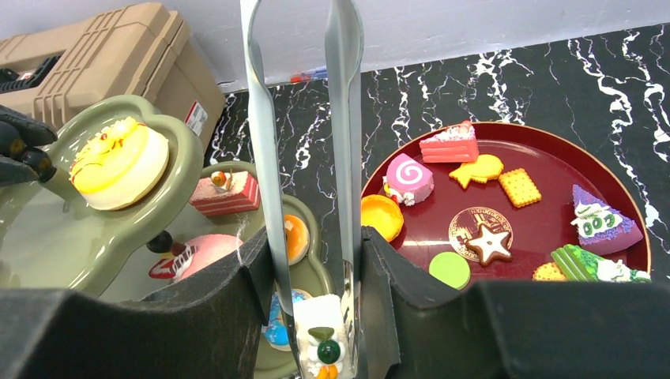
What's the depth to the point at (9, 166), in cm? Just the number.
20.7
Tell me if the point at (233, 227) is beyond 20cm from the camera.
yep
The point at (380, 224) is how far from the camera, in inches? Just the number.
16.6
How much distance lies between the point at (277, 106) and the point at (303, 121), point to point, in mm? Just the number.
74
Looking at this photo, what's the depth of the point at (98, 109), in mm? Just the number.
304
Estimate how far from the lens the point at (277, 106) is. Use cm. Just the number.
63.3
